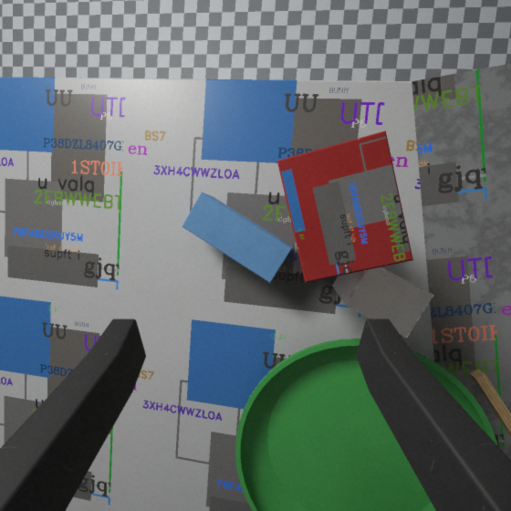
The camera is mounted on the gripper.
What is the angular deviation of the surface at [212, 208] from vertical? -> 90 deg
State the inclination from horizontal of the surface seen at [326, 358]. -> 24 deg
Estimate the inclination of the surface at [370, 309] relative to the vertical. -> 90 deg
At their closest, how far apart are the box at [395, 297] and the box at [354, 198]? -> 7 millimeters
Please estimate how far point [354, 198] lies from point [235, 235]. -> 134 millimeters
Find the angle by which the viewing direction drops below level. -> 81 deg
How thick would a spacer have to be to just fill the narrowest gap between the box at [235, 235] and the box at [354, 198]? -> 5 millimeters
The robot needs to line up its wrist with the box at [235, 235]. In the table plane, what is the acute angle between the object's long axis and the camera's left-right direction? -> 32 deg
